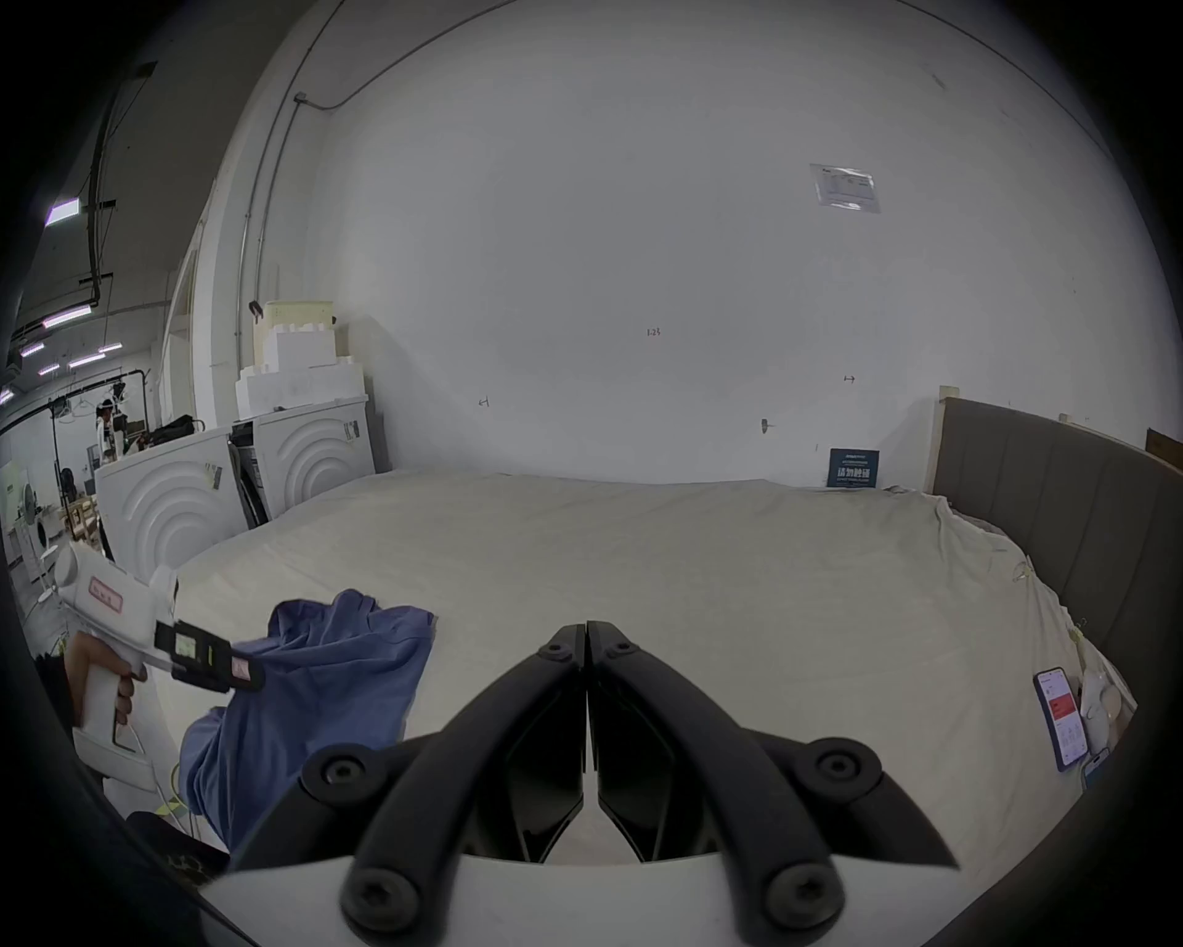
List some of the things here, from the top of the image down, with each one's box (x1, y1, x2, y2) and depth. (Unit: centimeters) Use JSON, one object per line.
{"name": "white washing machine", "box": [243, 395, 375, 519], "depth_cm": 101.1}
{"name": "dark blue sign", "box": [827, 449, 879, 488], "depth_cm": 90.4}

